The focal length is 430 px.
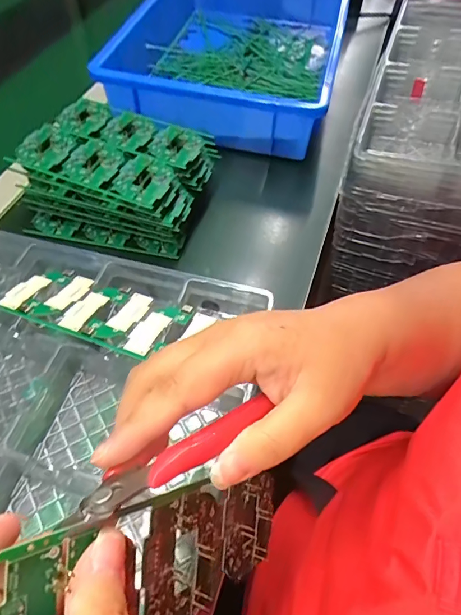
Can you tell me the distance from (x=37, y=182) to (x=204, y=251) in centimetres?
32.5

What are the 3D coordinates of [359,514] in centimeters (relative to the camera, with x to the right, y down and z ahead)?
(8.2, 13.2, 26.2)

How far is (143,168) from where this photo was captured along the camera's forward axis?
43.4 centimetres

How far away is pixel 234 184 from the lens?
1.982 feet

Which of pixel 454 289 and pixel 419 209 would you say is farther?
pixel 419 209

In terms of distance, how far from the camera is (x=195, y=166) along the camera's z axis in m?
0.46

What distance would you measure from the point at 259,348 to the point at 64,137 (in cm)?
38.8

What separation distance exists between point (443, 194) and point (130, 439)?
1.290 ft

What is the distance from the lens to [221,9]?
812mm

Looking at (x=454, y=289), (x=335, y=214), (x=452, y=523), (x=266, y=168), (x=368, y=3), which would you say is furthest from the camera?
(x=368, y=3)

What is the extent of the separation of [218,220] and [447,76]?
33.6 centimetres

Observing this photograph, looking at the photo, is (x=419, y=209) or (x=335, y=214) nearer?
(x=419, y=209)

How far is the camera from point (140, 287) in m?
0.40

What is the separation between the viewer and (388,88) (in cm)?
51.7

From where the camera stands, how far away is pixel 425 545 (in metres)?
0.20

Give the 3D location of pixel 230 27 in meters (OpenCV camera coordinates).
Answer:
(0.001, -0.479, 0.776)

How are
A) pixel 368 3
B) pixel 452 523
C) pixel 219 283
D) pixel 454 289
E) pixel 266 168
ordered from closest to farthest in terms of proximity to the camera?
pixel 452 523 < pixel 454 289 < pixel 219 283 < pixel 266 168 < pixel 368 3

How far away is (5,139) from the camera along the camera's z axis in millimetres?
1446

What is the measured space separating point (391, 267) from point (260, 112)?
0.24m

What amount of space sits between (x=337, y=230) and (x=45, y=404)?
374 millimetres

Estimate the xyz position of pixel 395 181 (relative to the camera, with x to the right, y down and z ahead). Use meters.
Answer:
(0.165, -0.124, 0.435)

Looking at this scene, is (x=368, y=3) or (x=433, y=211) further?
(x=368, y=3)

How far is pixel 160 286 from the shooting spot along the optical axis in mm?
391
